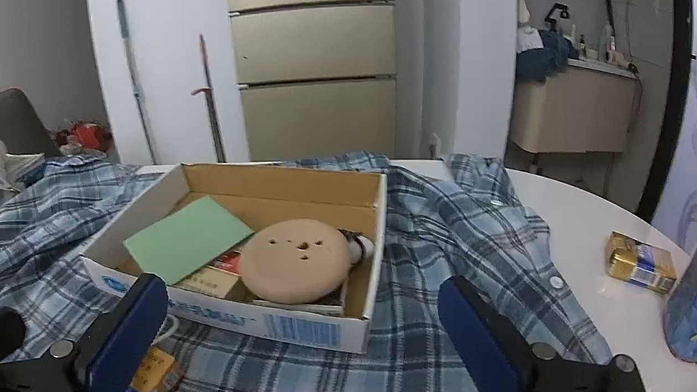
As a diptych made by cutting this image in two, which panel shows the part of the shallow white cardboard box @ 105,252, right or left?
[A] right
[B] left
[B]
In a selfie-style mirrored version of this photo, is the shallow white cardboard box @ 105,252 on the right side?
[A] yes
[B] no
[A]
